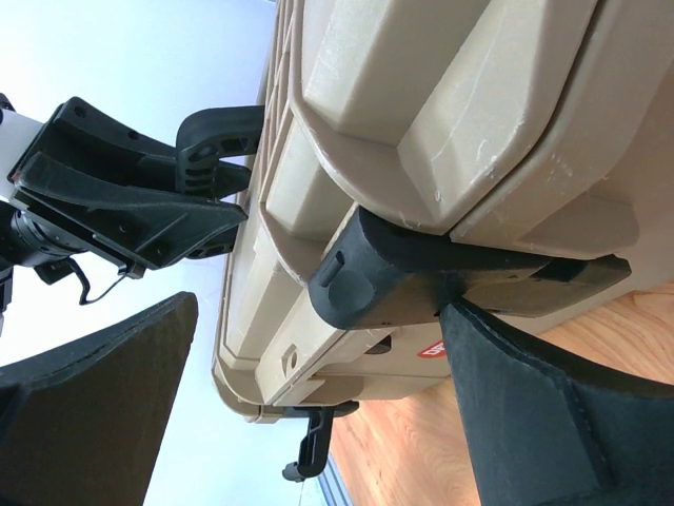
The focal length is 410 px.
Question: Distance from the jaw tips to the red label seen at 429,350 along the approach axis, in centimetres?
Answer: 5.5 cm

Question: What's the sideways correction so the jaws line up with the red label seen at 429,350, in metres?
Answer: Right by 0.076 m

